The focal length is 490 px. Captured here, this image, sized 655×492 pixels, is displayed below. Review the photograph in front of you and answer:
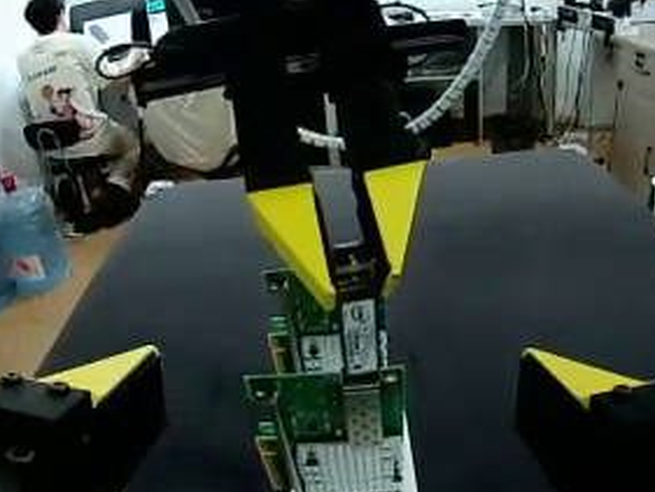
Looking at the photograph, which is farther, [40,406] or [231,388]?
[231,388]

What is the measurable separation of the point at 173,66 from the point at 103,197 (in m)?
2.367

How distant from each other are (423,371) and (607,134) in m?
2.639

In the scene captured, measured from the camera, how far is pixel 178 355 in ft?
1.387

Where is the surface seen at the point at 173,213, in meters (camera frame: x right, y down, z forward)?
(-0.214, -0.042, 0.661)

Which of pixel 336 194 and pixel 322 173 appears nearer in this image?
pixel 336 194

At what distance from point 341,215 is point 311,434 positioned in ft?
1.398

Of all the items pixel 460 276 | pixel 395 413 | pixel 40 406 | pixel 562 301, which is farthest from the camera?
pixel 460 276

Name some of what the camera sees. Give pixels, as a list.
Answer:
- optical module (339, 222)

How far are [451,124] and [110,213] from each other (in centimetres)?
199.4

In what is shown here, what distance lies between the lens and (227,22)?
0.577ft

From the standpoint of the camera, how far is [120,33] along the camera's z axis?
265.2 centimetres

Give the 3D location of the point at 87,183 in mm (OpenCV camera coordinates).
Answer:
(-1192, -280, 2217)

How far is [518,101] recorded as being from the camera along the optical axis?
2.688 m

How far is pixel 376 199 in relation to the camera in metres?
0.163

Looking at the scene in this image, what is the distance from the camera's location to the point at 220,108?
71.01 inches

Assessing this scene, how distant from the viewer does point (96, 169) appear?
2240 mm

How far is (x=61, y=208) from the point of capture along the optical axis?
2.290m
